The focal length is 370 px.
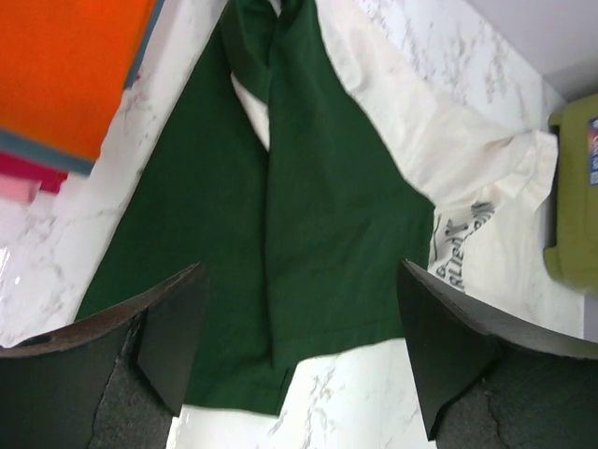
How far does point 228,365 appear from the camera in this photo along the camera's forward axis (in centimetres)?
30.1

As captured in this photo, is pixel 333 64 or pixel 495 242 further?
pixel 495 242

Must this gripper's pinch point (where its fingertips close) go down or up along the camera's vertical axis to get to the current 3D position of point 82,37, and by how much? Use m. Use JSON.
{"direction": "up", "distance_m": 0.092}

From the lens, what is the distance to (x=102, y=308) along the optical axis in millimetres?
256

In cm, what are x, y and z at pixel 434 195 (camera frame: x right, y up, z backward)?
(15.5, 3.7, -43.6)

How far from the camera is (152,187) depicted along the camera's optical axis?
281 millimetres

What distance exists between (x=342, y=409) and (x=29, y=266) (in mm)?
298

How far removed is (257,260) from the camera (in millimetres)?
321

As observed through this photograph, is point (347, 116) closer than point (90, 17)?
No

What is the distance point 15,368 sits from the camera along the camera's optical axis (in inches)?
2.01

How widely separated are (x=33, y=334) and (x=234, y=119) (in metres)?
0.216

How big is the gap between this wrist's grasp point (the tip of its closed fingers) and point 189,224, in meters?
0.171

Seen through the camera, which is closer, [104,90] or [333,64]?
[104,90]

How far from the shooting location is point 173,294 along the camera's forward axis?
11.0 centimetres

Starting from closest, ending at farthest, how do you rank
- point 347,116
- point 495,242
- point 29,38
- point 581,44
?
point 29,38 → point 347,116 → point 495,242 → point 581,44

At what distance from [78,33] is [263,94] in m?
0.180

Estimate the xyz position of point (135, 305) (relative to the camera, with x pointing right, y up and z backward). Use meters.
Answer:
(-0.045, -0.021, -0.098)

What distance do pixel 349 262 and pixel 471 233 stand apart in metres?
0.209

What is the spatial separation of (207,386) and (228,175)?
173mm

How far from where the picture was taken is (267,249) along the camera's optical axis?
322 millimetres

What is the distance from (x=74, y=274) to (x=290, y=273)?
6.54 inches

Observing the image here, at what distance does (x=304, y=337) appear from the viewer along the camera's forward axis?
1.104 feet

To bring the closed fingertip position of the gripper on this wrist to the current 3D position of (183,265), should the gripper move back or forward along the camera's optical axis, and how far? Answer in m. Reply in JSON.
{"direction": "forward", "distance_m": 0.139}

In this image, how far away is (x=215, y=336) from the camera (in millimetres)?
298

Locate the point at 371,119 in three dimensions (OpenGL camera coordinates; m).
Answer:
(0.072, 0.114, -0.391)

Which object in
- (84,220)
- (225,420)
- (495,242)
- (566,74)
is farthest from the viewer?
(566,74)

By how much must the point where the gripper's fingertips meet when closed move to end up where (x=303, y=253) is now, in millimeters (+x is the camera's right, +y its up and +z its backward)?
(1, -6, -186)
